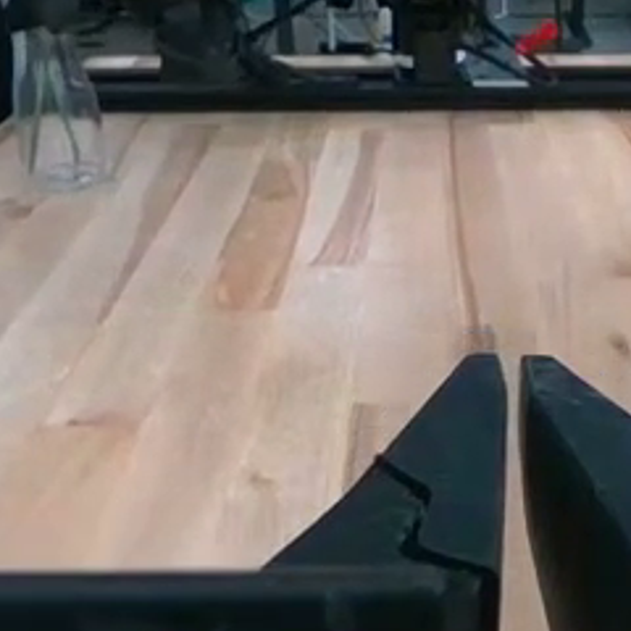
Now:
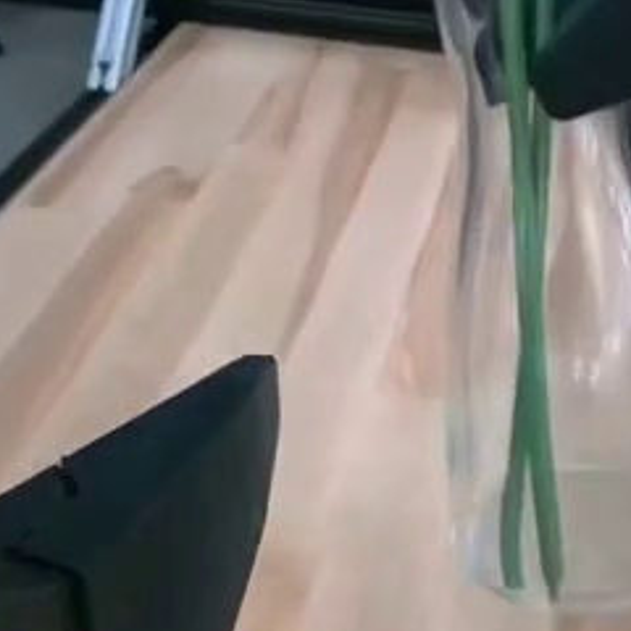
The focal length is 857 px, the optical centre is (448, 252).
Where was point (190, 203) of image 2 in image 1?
[24, 220]
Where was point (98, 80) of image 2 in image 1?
out of view
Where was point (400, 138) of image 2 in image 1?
[214, 164]
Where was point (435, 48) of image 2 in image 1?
[242, 109]
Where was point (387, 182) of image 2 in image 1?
[203, 190]
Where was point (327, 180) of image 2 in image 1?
[149, 194]
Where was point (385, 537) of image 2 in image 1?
[206, 391]
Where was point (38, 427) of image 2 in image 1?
out of view
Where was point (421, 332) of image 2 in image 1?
[235, 272]
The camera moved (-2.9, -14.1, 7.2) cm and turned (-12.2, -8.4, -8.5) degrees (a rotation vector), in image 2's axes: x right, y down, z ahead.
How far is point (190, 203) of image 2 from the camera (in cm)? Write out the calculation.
Same point in image 1: (24, 220)
Lens distortion: small
Without the rotation = (24, 220) rotated by (12.2, 8.4, 8.5) degrees = (181, -12)
Disparity in y = -12 - 203 = -215 px
Pixels from centre = -12 - 252 = -264 px
Depth = (focal length × move down - pixels from centre × move ahead) / disparity = (857 × (-14.1) - (-264) × 7.2) / (-215) = (-12083.7 - (-1900.8)) / (-215) = -10182.9 / (-215) = 47.4 cm
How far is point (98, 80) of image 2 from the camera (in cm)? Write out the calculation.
Same point in image 1: out of view, so can't triangulate
Estimated depth ≈ 56.4 cm
